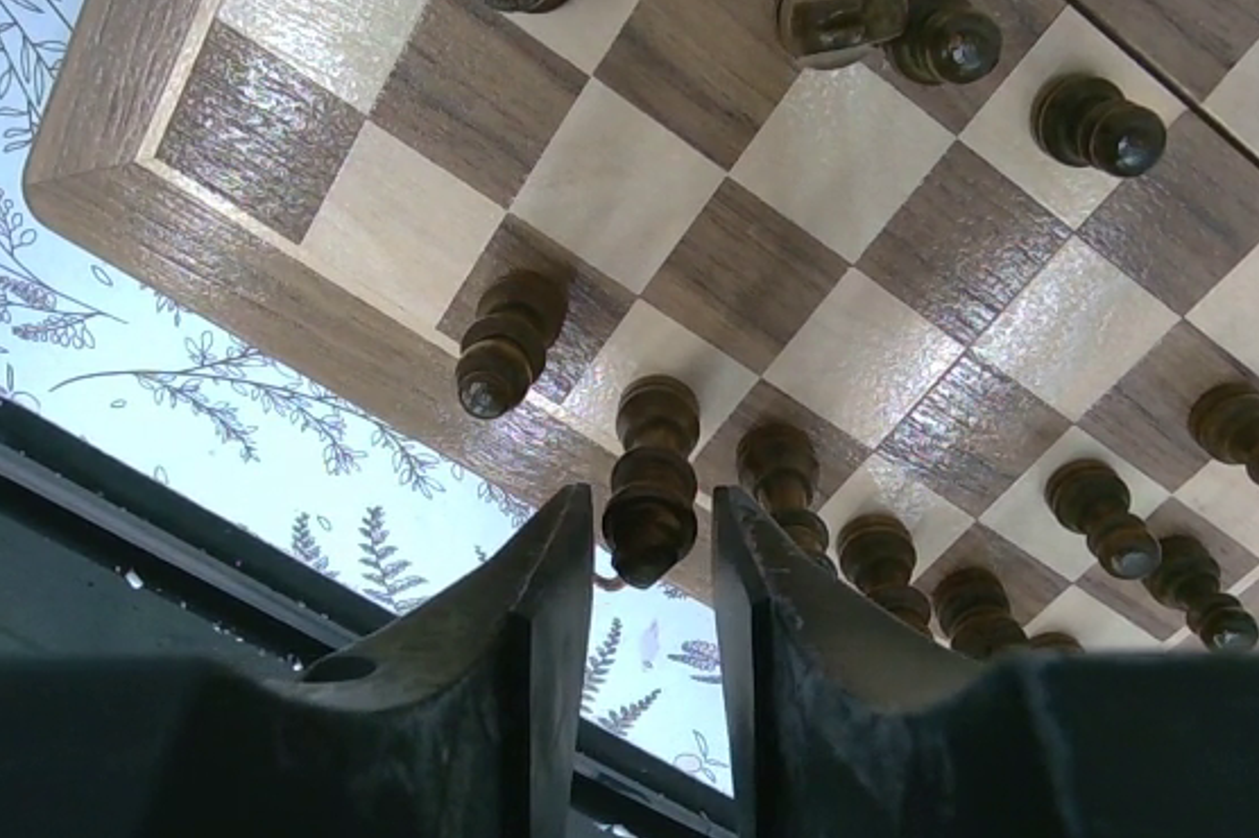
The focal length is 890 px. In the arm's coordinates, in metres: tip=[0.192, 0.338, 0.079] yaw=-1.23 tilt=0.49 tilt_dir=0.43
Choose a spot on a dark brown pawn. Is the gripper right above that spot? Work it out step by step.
Dark brown pawn: pixel (515, 329)
Spot straight below the gripper: (646, 510)
Offset right in the image ≈ -0.024 m
Offset up in the image ≈ 0.025 m
Image right, in the arm's axes = (cos(yaw), sin(yaw)) = (cos(-1.23), sin(-1.23)) = (0.334, -0.942)
Image up, in the arm's axes = (-sin(yaw), cos(yaw)) = (0.942, 0.334)
Move = offset right × image right + offset up × image up = -0.024 × (0.334, -0.942) + 0.025 × (0.942, 0.334) = (0.016, 0.031) m
Target = tip + move = (0.192, 0.338) + (0.016, 0.031) = (0.208, 0.369) m
Length of the move = √(0.016² + 0.031²) = 0.035 m
Lined up (within 0.02 m)? 0.035 ≥ 0.02, so no
